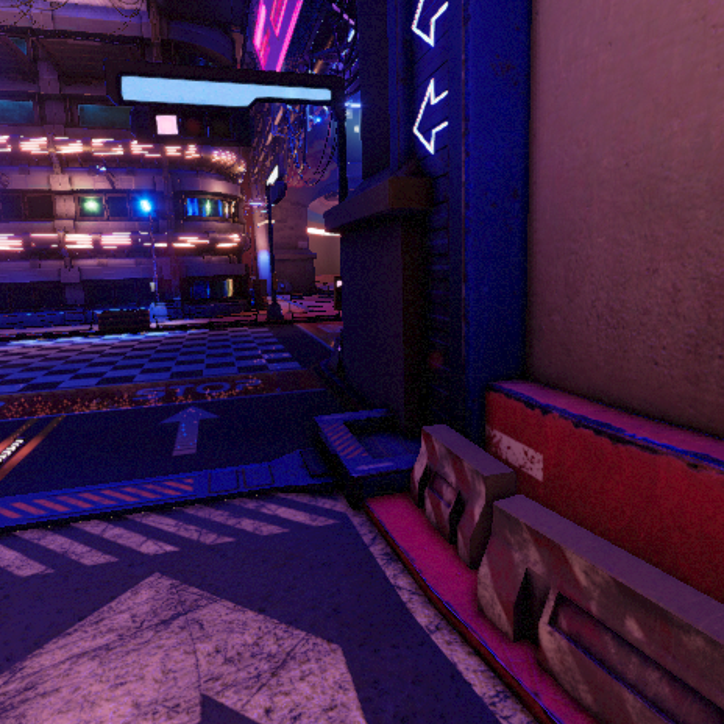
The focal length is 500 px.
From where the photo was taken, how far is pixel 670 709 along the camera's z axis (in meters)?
2.80

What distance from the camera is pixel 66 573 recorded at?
16.5 ft

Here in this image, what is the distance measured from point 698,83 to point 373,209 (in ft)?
14.6

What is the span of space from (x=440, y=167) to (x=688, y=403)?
4.22m

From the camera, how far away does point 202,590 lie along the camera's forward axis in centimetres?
472

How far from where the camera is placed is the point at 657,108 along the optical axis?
4.30m

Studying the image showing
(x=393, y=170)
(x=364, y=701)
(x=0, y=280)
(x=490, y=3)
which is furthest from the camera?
(x=0, y=280)

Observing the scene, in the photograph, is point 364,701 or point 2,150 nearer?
point 364,701

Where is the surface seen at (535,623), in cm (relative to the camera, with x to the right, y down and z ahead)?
(126, 188, 374)

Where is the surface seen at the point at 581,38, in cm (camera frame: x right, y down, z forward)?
(226, -335, 498)

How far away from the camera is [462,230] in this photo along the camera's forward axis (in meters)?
5.87

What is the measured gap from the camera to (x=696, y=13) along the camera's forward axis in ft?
12.8

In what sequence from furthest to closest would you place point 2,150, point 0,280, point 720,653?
1. point 0,280
2. point 2,150
3. point 720,653

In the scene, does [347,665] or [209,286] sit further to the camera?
[209,286]

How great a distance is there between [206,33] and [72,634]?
30580 mm

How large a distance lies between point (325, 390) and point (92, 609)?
761 centimetres

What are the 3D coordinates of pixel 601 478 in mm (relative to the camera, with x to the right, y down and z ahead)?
(2198, 1054, 4671)

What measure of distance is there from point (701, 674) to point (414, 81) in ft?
24.8

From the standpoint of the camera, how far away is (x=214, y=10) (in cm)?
2421

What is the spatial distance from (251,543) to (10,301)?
2724cm

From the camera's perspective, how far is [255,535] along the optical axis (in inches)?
221

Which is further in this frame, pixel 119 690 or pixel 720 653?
pixel 119 690

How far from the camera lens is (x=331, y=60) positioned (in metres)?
19.1
